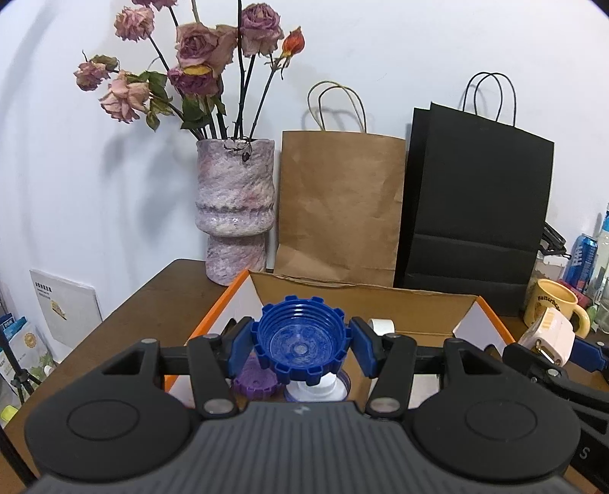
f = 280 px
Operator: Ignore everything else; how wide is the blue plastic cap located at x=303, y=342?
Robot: 1.9 inches
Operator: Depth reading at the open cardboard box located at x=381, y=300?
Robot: 14.4 inches
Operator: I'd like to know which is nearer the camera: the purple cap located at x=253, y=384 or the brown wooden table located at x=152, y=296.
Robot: the purple cap
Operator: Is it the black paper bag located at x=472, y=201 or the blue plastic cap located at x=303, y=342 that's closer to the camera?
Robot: the blue plastic cap
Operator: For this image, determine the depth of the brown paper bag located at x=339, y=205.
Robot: 17.7 inches
